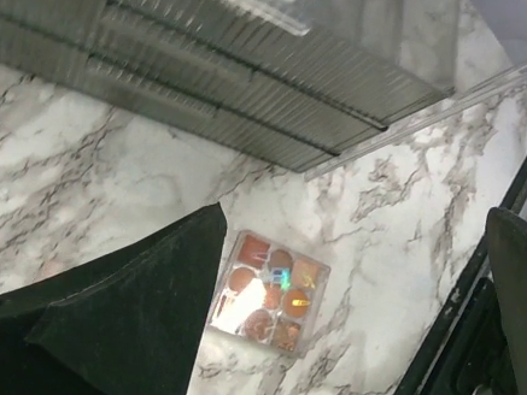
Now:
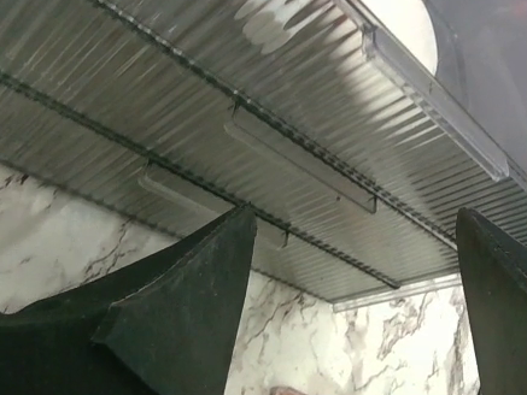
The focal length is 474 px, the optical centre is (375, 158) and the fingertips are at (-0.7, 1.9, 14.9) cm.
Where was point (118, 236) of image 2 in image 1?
[107, 117]
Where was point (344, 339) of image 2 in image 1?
[315, 202]
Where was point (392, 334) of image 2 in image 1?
[369, 203]
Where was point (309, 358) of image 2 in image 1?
[277, 214]
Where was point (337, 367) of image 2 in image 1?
[306, 223]
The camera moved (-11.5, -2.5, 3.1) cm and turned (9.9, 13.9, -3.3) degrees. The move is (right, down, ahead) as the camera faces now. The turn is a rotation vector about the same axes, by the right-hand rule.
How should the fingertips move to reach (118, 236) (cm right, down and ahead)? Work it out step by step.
Match in image 1: (107, 117)
Lens distortion: small
Without the rotation = (107, 117) rotated by (-9.9, -13.9, 3.3) degrees = (-71, 177)
Parallax in x = -71 - 118 = -189 px
Pixels from centre = -71 - 375 = -446 px
Depth = (focal length × move right - pixels from centre × move ahead) / parallax = (474 × (-11.5) - (-446) × 3.1) / (-189) = (-5451 - (-1382.6)) / (-189) = -4068.4 / (-189) = 21.5 cm
Right of the camera ≈ -11.8 cm
Down from the camera ≈ 3.6 cm
From the fingertips = (right, down, depth) - fingertips = (-11.8, 3.6, 21.5) - (-0.7, 1.9, 14.9) = (-11.1, 1.7, 6.6) cm
Is that point where the fingertips would close? no
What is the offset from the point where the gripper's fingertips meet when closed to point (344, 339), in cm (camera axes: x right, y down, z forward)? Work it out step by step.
Match in image 1: (315, 202)
Lens distortion: small
Without the rotation = (315, 202) rotated by (-9.9, -13.9, 3.3) degrees = (182, 285)
Parallax in x = 182 - 344 = -162 px
Pixels from centre = 182 - 375 = -193 px
Depth = (focal length × move right - pixels from centre × move ahead) / parallax = (474 × (-11.5) - (-193) × 3.1) / (-162) = (-5451 - (-598.3)) / (-162) = -4852.7 / (-162) = 30.0 cm
Right of the camera = (x - centre x) × depth / focal length = (344 - 375) × 30.0 / 474 = -2.0 cm
Down from the camera = (y - centre y) × depth / focal length = (339 - 158) × 30.0 / 474 = 11.5 cm
From the fingertips = (right, down, depth) - fingertips = (-2.0, 11.5, 30.0) - (-0.7, 1.9, 14.9) = (-1.3, 9.6, 15.1) cm
Is that point where the fingertips would close? no
